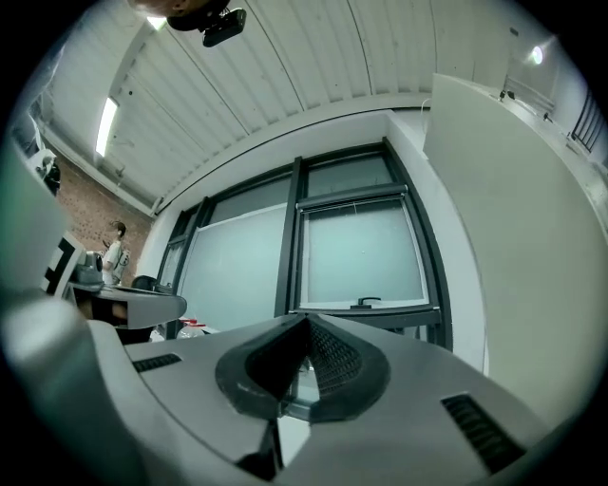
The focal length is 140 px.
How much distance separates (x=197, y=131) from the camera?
1.25 meters

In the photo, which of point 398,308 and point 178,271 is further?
point 178,271

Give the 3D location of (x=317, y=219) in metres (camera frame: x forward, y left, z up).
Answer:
(1.116, -0.090, 0.189)

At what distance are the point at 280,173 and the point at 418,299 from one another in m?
1.73

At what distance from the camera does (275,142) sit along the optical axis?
128.3cm

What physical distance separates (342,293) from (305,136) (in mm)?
1429

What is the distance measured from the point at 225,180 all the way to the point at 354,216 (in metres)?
1.75

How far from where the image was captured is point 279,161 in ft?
4.87

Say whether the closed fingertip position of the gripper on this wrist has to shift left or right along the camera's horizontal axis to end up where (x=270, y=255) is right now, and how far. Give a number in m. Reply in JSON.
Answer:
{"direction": "left", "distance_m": 0.278}

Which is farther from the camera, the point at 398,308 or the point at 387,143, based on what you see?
the point at 387,143

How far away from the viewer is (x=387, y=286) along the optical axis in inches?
29.60

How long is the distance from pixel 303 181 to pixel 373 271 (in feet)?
3.45

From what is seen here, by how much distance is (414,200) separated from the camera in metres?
0.78

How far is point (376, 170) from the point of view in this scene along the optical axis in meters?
1.21

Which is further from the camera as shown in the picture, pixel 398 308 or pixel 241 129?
pixel 241 129

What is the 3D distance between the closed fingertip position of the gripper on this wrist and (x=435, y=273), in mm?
838

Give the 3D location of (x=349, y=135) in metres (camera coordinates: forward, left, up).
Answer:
(1.168, -0.415, 1.054)

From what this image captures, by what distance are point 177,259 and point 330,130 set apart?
257.0cm

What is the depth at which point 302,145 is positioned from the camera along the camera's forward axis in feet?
4.28

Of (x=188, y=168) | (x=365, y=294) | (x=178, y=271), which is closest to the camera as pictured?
(x=365, y=294)

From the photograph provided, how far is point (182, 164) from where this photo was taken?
1643 mm

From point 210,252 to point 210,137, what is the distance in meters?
1.45

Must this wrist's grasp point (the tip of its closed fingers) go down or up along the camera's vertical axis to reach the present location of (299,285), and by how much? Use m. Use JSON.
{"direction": "down", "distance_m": 0.219}

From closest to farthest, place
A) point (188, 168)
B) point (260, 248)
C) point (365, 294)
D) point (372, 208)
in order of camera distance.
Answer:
point (365, 294) → point (372, 208) → point (260, 248) → point (188, 168)

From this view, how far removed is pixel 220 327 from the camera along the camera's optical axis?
3.299ft

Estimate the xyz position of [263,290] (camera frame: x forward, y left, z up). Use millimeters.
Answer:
(1005, 314, -349)

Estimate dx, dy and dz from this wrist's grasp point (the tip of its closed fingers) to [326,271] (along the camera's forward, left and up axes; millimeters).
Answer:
(819, -138, -127)
